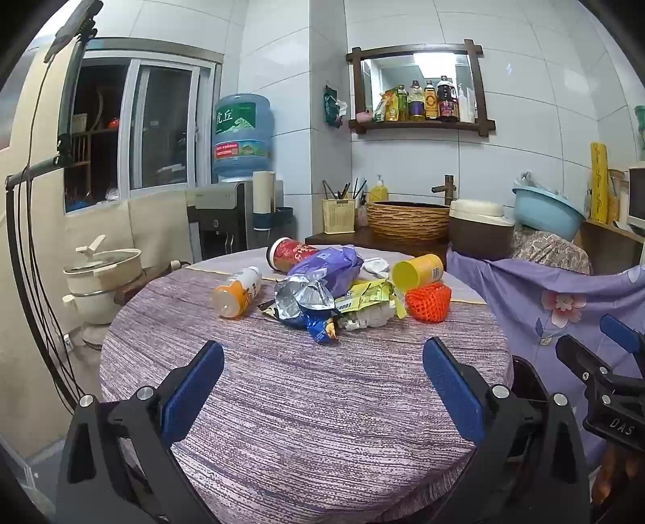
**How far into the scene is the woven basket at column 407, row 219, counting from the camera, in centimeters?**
83.3 cm

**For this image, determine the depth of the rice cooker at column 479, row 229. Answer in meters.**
0.655 m

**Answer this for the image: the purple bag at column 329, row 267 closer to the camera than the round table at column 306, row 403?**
no

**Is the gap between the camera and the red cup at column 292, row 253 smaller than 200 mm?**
no

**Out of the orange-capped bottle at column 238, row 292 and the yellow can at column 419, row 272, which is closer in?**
the orange-capped bottle

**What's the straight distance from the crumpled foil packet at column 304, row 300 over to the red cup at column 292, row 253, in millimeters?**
224 mm

